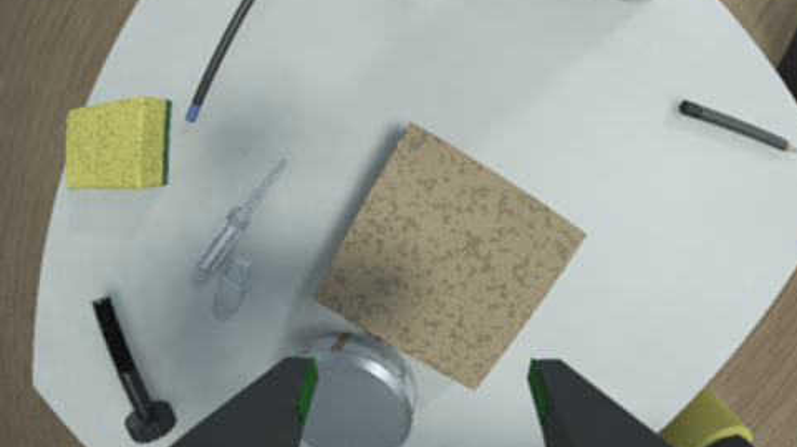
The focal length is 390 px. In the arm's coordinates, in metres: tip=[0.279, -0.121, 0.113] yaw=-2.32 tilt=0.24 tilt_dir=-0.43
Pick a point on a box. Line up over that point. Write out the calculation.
Box: at (446, 259)
Spot straight below the gripper: (437, 276)
Gap right in the image ~ 0.005 m
Gap up in the image ~ 0.010 m
Image right, in the arm's axes = (cos(yaw), sin(yaw)) = (cos(-2.32), sin(-2.32)) = (-0.681, -0.732)
Image up, in the arm's axes = (-sin(yaw), cos(yaw)) = (0.732, -0.681)
Move = gap right * image right + gap up * image up = 0.005 * (-0.681, -0.732) + 0.010 * (0.732, -0.681) = (0.004, -0.010) m
Target = tip + move = (0.279, -0.121) + (0.004, -0.010) = (0.283, -0.131) m
Distance to move = sqrt(0.004**2 + (-0.010)**2) = 0.011 m
Lined up to begin with (within 0.02 m)? 0.011 < 0.02, so yes
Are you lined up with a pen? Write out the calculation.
Pen: at (226, 42)
Spot straight below the gripper: (437, 276)
Gap right in the image ~ -0.133 m
Gap up in the image ~ 0.141 m
Image right, in the arm's axes = (cos(yaw), sin(yaw)) = (cos(-2.32), sin(-2.32)) = (-0.681, -0.732)
Image up, in the arm's axes = (-sin(yaw), cos(yaw)) = (0.732, -0.681)
Move = gap right * image right + gap up * image up = -0.133 * (-0.681, -0.732) + 0.141 * (0.732, -0.681) = (0.194, 0.001) m
Target = tip + move = (0.279, -0.121) + (0.194, 0.001) = (0.473, -0.120) m
Distance to move = sqrt(0.194**2 + 0.001**2) = 0.194 m
Lined up (within 0.02 m)? 0.194 >= 0.02, so no
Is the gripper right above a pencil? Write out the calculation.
Pencil: at (734, 126)
Spot straight below the gripper: (437, 276)
Gap right in the image ~ 0.188 m
Gap up in the image ~ 0.097 m
Image right, in the arm's axes = (cos(yaw), sin(yaw)) = (cos(-2.32), sin(-2.32)) = (-0.681, -0.732)
Image up, in the arm's axes = (-sin(yaw), cos(yaw)) = (0.732, -0.681)
Move = gap right * image right + gap up * image up = 0.188 * (-0.681, -0.732) + 0.097 * (0.732, -0.681) = (-0.057, -0.204) m
Target = tip + move = (0.279, -0.121) + (-0.057, -0.204) = (0.222, -0.325) m
Distance to move = sqrt((-0.057)**2 + (-0.204)**2) = 0.212 m
Lined up (within 0.02 m)? 0.212 >= 0.02, so no
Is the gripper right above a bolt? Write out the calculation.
Bolt: at (146, 414)
Spot straight below the gripper: (437, 276)
Gap right in the image ~ -0.234 m
Gap up in the image ~ -0.126 m
Image right, in the arm's axes = (cos(yaw), sin(yaw)) = (cos(-2.32), sin(-2.32)) = (-0.681, -0.732)
Image up, in the arm's axes = (-sin(yaw), cos(yaw)) = (0.732, -0.681)
Move = gap right * image right + gap up * image up = -0.234 * (-0.681, -0.732) + (-0.126) * (0.732, -0.681) = (0.067, 0.257) m
Target = tip + move = (0.279, -0.121) + (0.067, 0.257) = (0.346, 0.136) m
Distance to move = sqrt(0.067**2 + 0.257**2) = 0.266 m
Lined up (within 0.02 m)? 0.266 >= 0.02, so no
